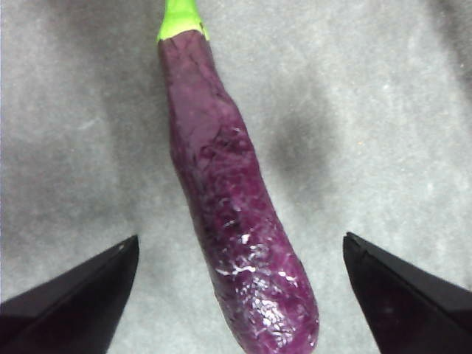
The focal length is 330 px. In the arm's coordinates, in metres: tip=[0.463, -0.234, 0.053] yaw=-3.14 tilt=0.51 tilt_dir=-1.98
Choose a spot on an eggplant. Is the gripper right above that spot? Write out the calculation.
Eggplant: pixel (232, 221)
Spot straight below the gripper: (241, 245)
Offset right in the image ≈ -0.005 m
Offset up in the image ≈ 0.010 m
Image right, in the arm's axes = (cos(yaw), sin(yaw)) = (cos(-3.14), sin(-3.14)) = (-1.000, -0.002)
Image up, in the arm's axes = (-sin(yaw), cos(yaw)) = (0.002, -1.000)
Move = offset right × image right + offset up × image up = -0.005 × (-1.000, -0.002) + 0.010 × (0.002, -1.000) = (0.005, -0.010) m
Goal = tip + move = (0.463, -0.234) + (0.005, -0.010) = (0.468, -0.244) m
Distance to move = √(0.005² + (-0.010)²) = 0.011 m
Lined up (within 0.02 m)? 0.011 < 0.02, so yes
